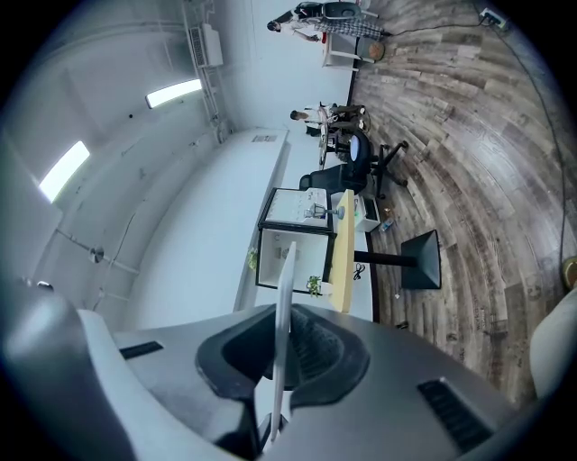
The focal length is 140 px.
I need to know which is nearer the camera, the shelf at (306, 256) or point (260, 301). For the shelf at (306, 256) versus point (260, 301), closer to the camera is the shelf at (306, 256).
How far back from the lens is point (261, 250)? The scene depth at point (261, 250) is 3 ft.
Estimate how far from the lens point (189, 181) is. From the lens, point (189, 181) is about 7 ft away.
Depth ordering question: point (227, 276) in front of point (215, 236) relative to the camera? Yep.
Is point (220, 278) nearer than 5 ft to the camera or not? Yep.
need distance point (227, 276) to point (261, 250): The real-world distance between point (227, 276) and point (261, 250) is approximately 2 ft.
